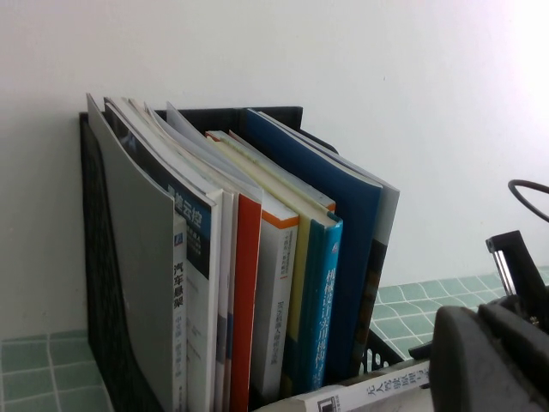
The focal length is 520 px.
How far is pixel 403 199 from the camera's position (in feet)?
2.59

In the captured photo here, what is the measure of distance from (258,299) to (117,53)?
0.28 meters

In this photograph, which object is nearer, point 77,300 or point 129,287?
point 129,287

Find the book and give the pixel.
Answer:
(369, 397)

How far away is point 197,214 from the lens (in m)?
0.32

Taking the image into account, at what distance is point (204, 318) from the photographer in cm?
35.2

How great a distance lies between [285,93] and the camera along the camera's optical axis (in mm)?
608

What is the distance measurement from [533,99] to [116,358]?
714 mm

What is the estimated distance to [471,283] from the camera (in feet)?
3.14

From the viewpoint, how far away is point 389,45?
0.65m

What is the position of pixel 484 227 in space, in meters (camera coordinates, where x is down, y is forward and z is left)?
(0.029, 0.920, -0.365)

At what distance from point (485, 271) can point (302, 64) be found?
594 millimetres

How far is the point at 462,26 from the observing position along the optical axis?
2.256 ft

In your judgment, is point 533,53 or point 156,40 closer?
point 156,40

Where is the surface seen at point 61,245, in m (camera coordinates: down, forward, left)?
(0.037, 0.565, 0.231)

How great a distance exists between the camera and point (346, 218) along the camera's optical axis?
0.43 m

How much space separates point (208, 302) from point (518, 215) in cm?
77.8

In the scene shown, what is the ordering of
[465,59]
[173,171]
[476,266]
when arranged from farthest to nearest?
[476,266]
[465,59]
[173,171]

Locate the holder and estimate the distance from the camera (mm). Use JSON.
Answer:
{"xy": [99, 284], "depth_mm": 534}
